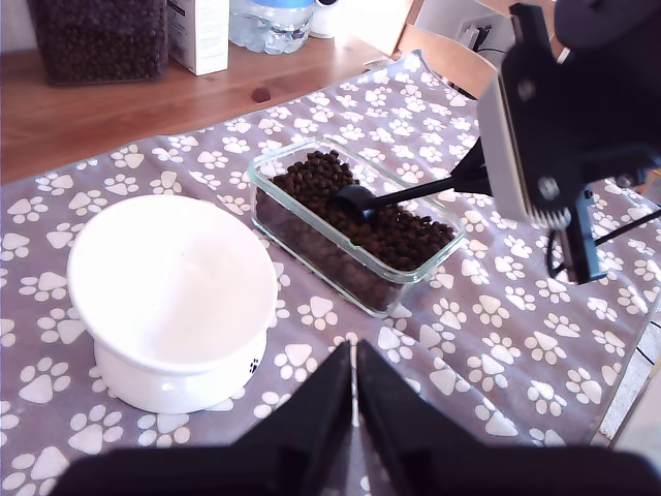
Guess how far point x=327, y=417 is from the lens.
8.9 centimetres.
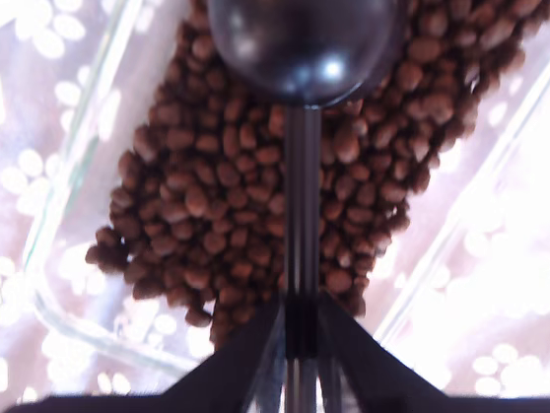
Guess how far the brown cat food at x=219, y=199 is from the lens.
15.6 centimetres.
